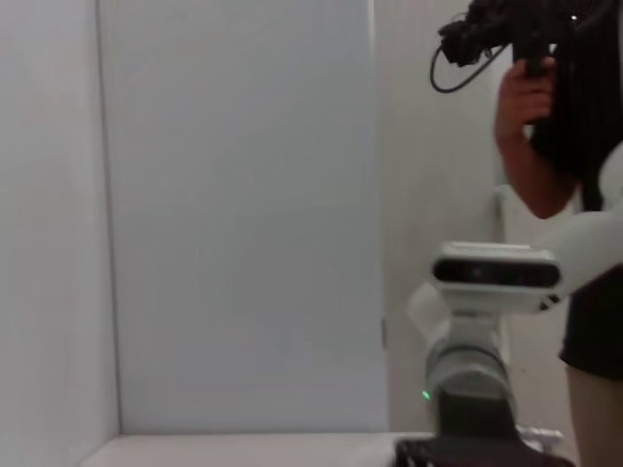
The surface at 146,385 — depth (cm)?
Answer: about 84.3 cm
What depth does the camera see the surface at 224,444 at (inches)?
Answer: about 31.5 in
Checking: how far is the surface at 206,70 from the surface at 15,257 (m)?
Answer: about 0.346 m
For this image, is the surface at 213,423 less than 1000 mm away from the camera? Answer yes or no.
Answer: yes
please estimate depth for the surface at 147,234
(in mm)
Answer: about 829 mm
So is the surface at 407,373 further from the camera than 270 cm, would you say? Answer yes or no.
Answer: no
